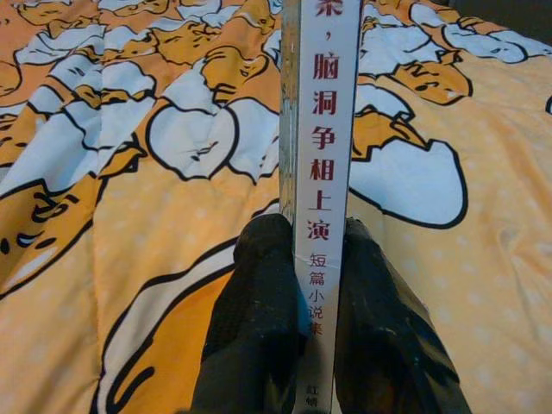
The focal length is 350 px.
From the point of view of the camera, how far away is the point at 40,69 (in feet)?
1.81

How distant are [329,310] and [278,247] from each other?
17 millimetres

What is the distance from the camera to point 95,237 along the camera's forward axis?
30.0 cm

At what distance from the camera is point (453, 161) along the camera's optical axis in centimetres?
36.5

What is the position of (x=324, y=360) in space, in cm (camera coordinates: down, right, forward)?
(3.3, 1.0, 7.7)

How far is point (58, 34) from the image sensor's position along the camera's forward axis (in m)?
0.66

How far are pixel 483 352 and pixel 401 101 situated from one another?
31.0cm

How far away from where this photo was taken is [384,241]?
0.973 feet

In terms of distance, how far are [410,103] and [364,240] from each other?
16.31 inches

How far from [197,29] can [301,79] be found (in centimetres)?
69.6

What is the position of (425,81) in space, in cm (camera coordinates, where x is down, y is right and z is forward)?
(-17.7, 20.1, 48.0)

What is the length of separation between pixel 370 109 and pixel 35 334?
1.297 ft

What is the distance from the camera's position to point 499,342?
24.3 centimetres

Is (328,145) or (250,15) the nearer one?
(328,145)

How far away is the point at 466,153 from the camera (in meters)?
0.37

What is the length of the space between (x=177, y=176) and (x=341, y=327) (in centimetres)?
31.8

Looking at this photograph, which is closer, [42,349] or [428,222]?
[42,349]

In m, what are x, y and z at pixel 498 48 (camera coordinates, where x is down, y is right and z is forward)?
(-0.259, 0.348, 0.556)

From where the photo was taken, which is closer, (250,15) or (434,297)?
(434,297)

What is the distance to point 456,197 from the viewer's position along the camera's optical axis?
1.089 ft

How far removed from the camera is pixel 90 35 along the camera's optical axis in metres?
0.65

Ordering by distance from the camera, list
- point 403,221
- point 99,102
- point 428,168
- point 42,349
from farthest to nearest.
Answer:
point 99,102 > point 428,168 > point 403,221 > point 42,349

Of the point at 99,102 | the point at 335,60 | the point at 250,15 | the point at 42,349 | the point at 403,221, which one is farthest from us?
the point at 250,15
